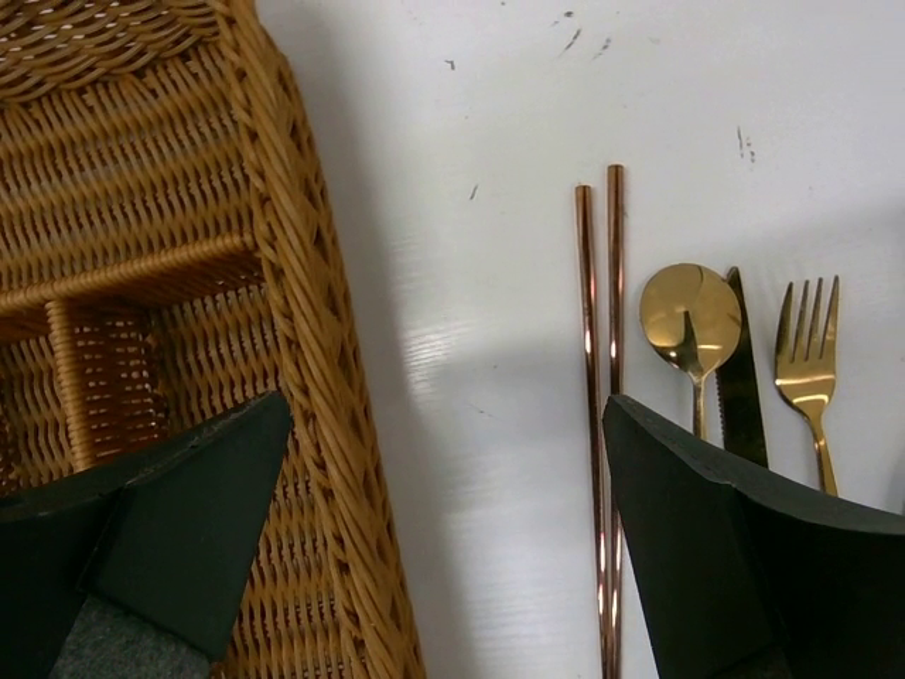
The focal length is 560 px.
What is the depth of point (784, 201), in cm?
23.1
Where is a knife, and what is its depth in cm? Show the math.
Location: (737, 378)
Opposite edges: (717, 372), (754, 367)
Span in pixels = √((754 - 717)² + (372 - 367)²) = 37 px
Actual span ≈ 1.5 cm
Distance from the camera = focal length × actual span / span in pixels = 560 × 1.5 / 37 = 22.7 cm
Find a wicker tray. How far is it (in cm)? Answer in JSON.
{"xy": [108, 123], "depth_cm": 26.2}
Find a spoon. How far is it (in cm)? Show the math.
Location: (689, 307)
Opposite edges: (668, 361), (740, 326)
Span in pixels = √((740 - 668)² + (361 - 326)²) = 80 px
Actual span ≈ 3.3 cm
Distance from the camera = focal length × actual span / span in pixels = 560 × 3.3 / 80 = 23.1 cm
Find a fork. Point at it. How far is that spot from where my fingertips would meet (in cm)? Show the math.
Where the fingertips would meet: at (443, 406), depth ≈ 14.9 cm
Fork: at (806, 357), depth ≈ 22.6 cm
Forward = object depth - fingertip depth = 22.6 - 14.9 = 7.7 cm
Right of the fingertips ≈ 14.6 cm
Down from the fingertips ≈ -1.0 cm
Straight-line distance = √(forward² + right² + down²) = √(7.7² + 14.6² + (-1.0)²) = 16.5 cm
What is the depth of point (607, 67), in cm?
24.1
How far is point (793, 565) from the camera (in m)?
0.063
